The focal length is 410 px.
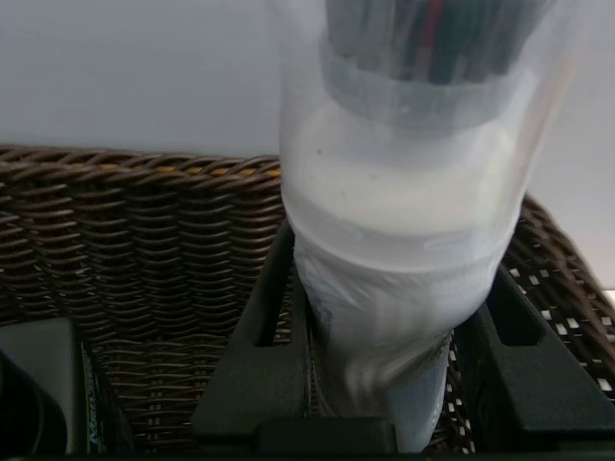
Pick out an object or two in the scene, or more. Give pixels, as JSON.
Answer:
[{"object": "clear bottle", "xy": [400, 250]}, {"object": "clear container", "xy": [405, 192]}]

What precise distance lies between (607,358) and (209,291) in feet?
0.561

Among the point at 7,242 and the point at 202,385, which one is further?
the point at 202,385

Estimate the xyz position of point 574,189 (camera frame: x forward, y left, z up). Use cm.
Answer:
(21.9, -15.0, 2.3)

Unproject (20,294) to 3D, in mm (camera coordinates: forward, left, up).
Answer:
(201, 132, -30)

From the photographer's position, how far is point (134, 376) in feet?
0.685

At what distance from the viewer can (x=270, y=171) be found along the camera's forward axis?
17.6 centimetres

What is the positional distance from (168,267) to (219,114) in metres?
0.075

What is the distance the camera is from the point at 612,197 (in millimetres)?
227

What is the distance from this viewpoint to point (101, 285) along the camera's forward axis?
0.665 ft

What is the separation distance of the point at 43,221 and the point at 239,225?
0.078 metres

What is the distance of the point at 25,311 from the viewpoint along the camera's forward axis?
0.207 meters

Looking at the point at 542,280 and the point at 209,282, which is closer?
the point at 542,280

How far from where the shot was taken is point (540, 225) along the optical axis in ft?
0.562

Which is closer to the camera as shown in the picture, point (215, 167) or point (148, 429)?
point (215, 167)

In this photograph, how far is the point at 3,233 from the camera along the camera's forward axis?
0.585ft

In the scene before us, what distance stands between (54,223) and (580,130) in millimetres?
240

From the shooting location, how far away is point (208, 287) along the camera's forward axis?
208 mm
